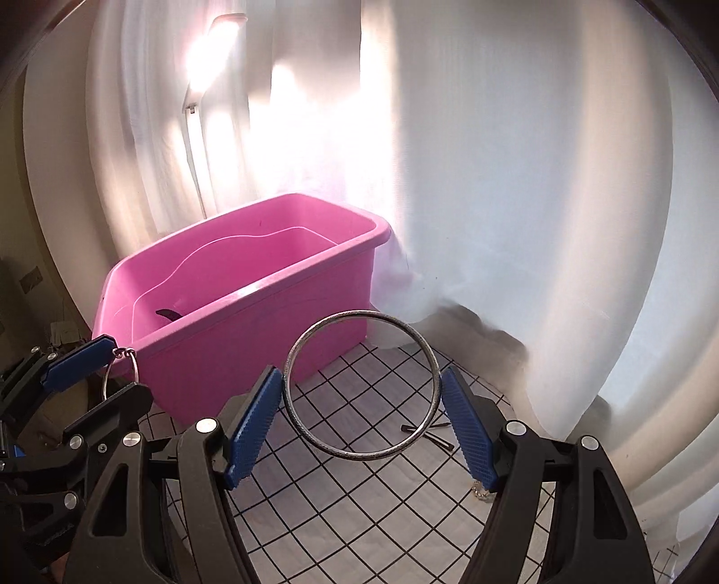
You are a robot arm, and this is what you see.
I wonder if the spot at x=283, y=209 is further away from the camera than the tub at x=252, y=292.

Yes.

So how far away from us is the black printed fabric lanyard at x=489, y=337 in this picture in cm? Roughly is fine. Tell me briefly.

I can't see the black printed fabric lanyard here.

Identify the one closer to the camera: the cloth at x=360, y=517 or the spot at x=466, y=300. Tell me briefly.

I'd say the cloth at x=360, y=517.

